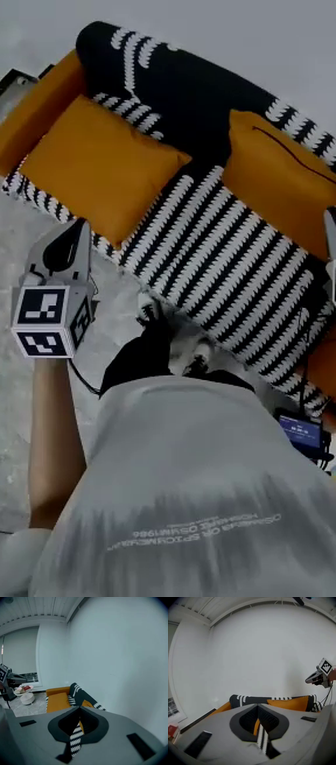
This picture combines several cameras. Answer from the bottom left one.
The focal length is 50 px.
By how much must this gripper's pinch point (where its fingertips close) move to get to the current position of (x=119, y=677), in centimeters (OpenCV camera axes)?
(29.6, -8.2, 24.3)

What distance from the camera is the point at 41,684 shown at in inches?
54.83

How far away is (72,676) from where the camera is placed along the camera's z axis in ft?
3.985

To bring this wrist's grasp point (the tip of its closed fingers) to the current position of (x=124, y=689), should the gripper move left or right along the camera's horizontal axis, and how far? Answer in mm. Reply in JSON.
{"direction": "right", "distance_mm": 324}

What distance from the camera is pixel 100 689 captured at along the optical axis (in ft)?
1.721

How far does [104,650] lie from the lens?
432mm

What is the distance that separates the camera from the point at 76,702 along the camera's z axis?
2.787ft

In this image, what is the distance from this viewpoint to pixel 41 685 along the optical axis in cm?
140.0

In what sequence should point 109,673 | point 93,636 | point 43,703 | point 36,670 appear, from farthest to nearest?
1. point 36,670
2. point 43,703
3. point 93,636
4. point 109,673

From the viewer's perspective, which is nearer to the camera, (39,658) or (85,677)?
(85,677)

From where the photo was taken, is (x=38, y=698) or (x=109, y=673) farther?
(x=38, y=698)

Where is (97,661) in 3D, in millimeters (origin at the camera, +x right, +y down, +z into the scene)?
(152, -212, 523)

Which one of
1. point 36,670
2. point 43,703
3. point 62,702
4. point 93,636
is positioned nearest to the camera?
point 93,636

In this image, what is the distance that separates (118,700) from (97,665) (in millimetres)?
406

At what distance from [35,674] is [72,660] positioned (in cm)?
148.8

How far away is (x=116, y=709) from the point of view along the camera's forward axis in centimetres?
37.2

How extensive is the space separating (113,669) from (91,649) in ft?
1.270

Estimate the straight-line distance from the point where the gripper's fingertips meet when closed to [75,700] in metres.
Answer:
0.880

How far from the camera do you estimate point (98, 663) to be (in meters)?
0.518

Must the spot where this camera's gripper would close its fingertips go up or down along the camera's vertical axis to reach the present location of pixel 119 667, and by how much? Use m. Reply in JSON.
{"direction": "up", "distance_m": 0.160}

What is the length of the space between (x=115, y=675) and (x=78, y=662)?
0.675 meters

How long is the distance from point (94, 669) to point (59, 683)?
1598mm

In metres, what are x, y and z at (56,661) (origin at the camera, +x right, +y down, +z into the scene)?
(-0.940, -0.658, 1.458)

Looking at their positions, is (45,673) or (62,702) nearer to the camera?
(62,702)

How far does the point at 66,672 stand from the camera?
1.597 meters

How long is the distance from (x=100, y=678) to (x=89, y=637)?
0.593 metres

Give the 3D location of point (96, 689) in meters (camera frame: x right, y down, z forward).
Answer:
(0.150, 0.107, 0.576)
